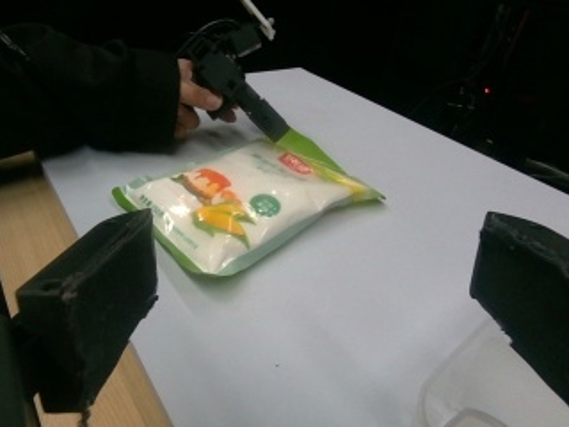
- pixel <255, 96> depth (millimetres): 378
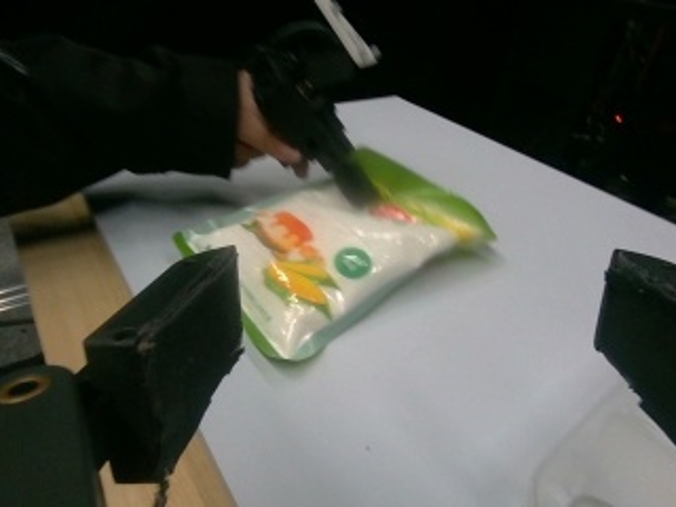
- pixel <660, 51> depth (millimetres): 1876
